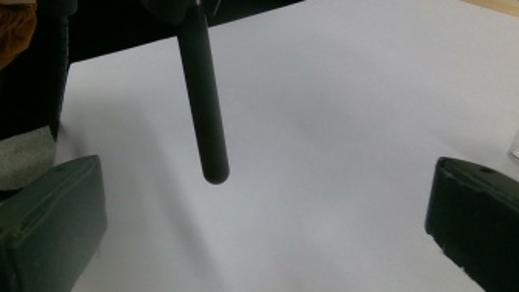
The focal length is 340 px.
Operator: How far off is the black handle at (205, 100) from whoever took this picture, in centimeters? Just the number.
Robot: 13.2
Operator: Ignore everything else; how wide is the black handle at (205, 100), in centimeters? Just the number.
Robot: 1.1
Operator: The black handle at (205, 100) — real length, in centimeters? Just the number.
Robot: 7.2
